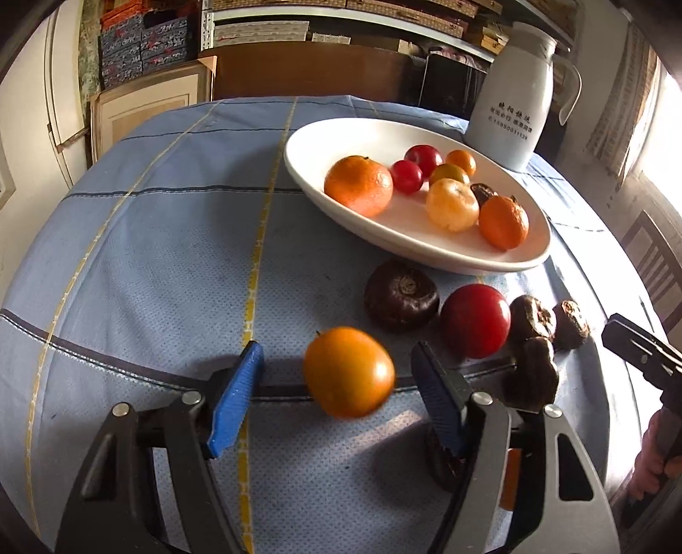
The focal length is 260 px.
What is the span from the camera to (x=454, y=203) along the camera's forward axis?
16.9 cm

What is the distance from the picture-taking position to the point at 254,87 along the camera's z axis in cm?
82.1

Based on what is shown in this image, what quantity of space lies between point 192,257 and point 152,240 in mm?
45

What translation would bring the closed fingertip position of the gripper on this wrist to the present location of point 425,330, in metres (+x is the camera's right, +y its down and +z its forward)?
(0.051, -0.006, 0.013)

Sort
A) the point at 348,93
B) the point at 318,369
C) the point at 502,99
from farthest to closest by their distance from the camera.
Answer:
the point at 348,93 → the point at 502,99 → the point at 318,369

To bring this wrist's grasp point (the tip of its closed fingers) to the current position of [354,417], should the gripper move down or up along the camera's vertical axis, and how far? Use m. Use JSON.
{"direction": "down", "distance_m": 0.019}

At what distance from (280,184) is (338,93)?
3.220 ft

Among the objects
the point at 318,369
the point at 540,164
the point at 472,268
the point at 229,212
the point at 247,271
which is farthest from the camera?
the point at 540,164

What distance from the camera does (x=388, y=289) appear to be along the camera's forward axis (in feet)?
0.45

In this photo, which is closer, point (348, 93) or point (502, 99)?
point (502, 99)

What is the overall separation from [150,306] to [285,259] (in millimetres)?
92

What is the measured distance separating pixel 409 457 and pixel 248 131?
15.00 inches

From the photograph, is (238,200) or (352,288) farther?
(238,200)

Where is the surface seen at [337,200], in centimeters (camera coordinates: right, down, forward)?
(0.0, -5.1, 16.1)

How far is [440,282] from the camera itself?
0.17m

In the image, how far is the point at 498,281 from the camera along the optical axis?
177mm

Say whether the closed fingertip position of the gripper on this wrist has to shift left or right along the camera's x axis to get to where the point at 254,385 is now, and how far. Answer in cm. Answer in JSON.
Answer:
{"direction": "left", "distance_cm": 3.6}

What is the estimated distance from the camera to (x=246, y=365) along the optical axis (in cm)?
9.4

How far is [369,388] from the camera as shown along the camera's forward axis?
91 millimetres

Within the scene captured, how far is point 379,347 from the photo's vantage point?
104 millimetres

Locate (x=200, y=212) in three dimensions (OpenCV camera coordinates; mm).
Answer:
(-110, -54, 185)

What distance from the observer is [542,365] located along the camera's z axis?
0.327 feet

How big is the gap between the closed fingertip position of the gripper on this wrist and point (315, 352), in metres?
0.03

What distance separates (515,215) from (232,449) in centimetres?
23.4

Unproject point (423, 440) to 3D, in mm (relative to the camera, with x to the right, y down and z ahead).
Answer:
(41, 76, 104)
